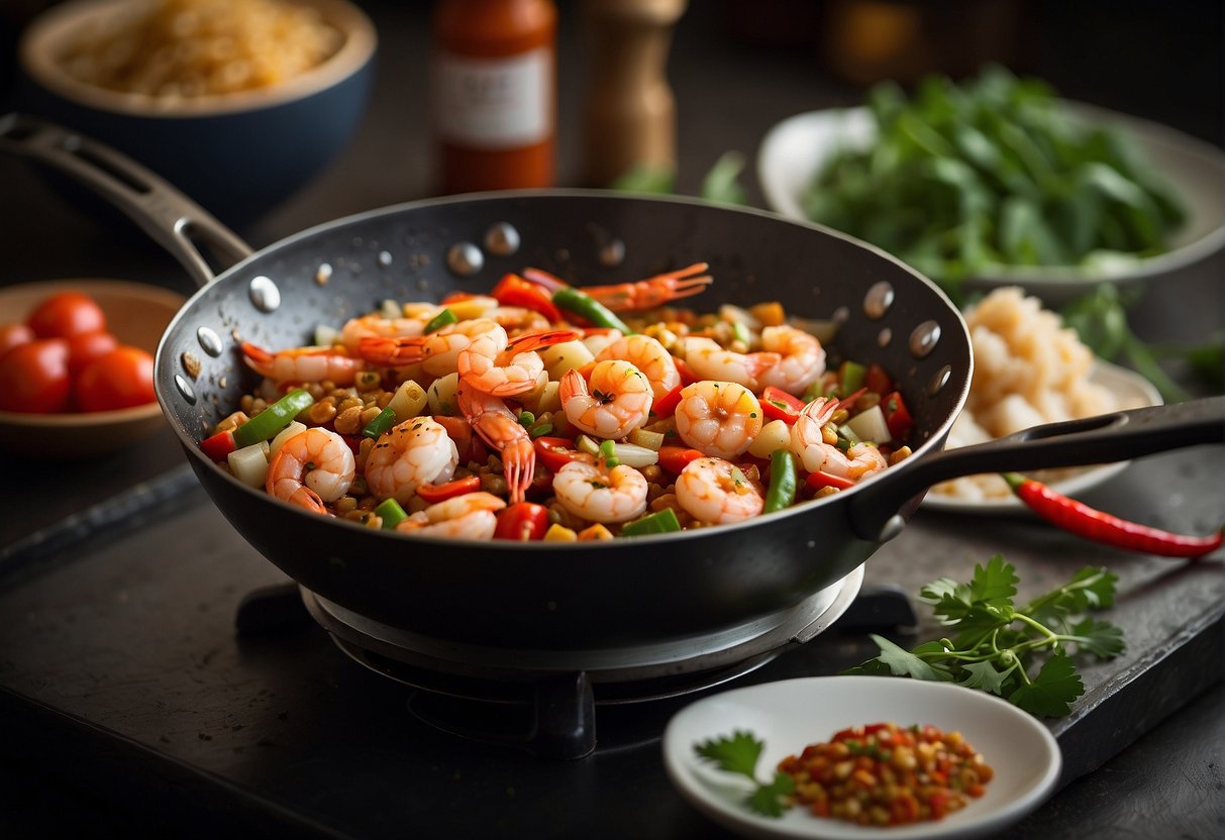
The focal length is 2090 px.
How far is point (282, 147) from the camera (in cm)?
99.7
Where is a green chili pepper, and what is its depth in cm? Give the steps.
Location: (272, 419)
Edge pixels: (234, 444), (309, 393)
Span in the image = sqrt((309 - 234)**2 + (444 - 393)**2) = 91 px
Actual span ~ 3.1 cm
Distance = focal length * actual span / span in the image = 2090 * 3.1 / 91 = 71.2 cm
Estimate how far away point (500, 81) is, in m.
1.046
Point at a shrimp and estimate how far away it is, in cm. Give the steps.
Location: (638, 289)
Edge pixels: (523, 277), (712, 282)
Span in the image = sqrt((712 - 523)**2 + (282 - 277)**2) = 189 px
Actual span ~ 7.1 cm
Distance = focal length * actual span / span in the image = 2090 * 7.1 / 189 = 78.5 cm
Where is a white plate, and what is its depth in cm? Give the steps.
Location: (1072, 479)
Edge pixels: (925, 508), (1150, 386)
Span in the image = sqrt((1150 - 925)**2 + (508 - 386)**2) = 256 px
Actual span ~ 10.9 cm
Distance = focal length * actual span / span in the image = 2090 * 10.9 / 256 = 89.0 cm
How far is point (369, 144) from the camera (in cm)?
121.2
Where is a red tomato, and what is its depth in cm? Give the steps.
Location: (116, 380)
Edge pixels: (78, 398), (152, 365)
Span in the image = sqrt((152 - 78)**2 + (398 - 365)**2) = 81 px
Actual span ~ 3.4 cm
Distance = focal length * actual span / span in the image = 2090 * 3.4 / 81 = 87.7 cm
